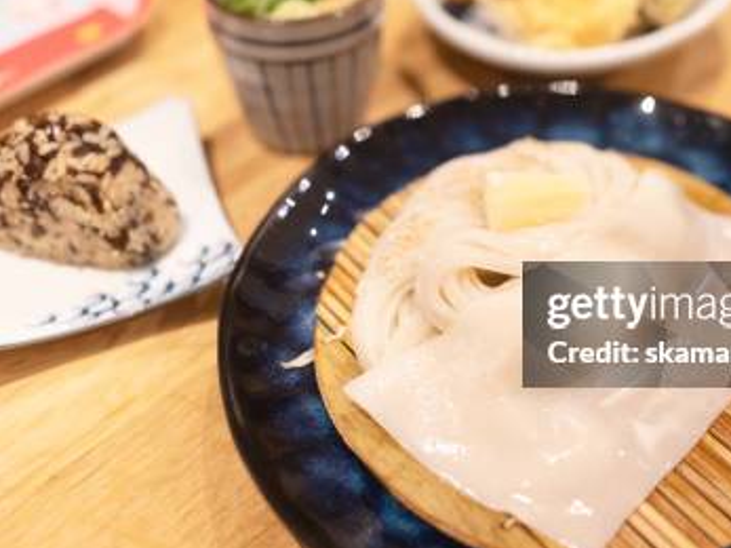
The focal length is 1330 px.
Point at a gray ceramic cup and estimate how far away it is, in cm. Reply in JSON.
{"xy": [302, 57], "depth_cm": 57.1}
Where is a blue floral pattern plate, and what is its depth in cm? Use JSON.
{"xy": [53, 289], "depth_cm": 52.8}
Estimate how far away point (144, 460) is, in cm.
48.3
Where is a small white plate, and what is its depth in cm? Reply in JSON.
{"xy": [563, 60], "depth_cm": 61.2}
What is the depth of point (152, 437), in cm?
49.1
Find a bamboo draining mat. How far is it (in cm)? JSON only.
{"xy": [677, 504], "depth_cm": 43.6}
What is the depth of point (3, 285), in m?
0.53
